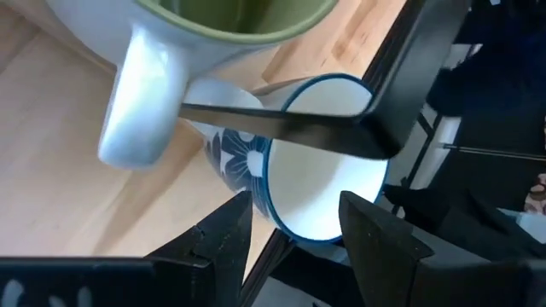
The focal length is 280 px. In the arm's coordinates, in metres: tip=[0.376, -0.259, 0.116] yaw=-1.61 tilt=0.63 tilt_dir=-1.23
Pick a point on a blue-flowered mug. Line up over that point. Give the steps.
Blue-flowered mug: pixel (294, 175)
Where the gripper would land: (270, 192)
Gap right in the image: about 0.015 m
Gap up in the image: about 0.006 m
Image right, in the arm's axes = (cos(yaw), sin(yaw)) = (cos(-1.61), sin(-1.61)) = (-0.039, -0.999)
Image up, in the arm's axes = (-sin(yaw), cos(yaw)) = (0.999, -0.039)
Move = gap right * image right + gap up * image up = 0.015 * (-0.039, -0.999) + 0.006 * (0.999, -0.039) = (0.005, -0.015) m
Goal = tip + move = (0.376, -0.259) + (0.005, -0.015) = (0.381, -0.274) m
Distance to move = sqrt(0.005^2 + (-0.015)^2) = 0.016 m
Lined up before the move (within 0.02 m)? 0.016 < 0.02, so yes
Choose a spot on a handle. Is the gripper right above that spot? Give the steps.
Handle: pixel (152, 76)
Where the gripper would land: (270, 192)
Gap right in the image: about -0.054 m
Gap up in the image: about 0.044 m
Image right, in the arm's axes = (cos(yaw), sin(yaw)) = (cos(-1.61), sin(-1.61)) = (-0.039, -0.999)
Image up, in the arm's axes = (-sin(yaw), cos(yaw)) = (0.999, -0.039)
Move = gap right * image right + gap up * image up = -0.054 * (-0.039, -0.999) + 0.044 * (0.999, -0.039) = (0.046, 0.052) m
Goal = tip + move = (0.376, -0.259) + (0.046, 0.052) = (0.422, -0.207) m
Distance to move = sqrt(0.046^2 + 0.052^2) = 0.069 m
Lined up (within 0.02 m)? 0.069 >= 0.02, so no
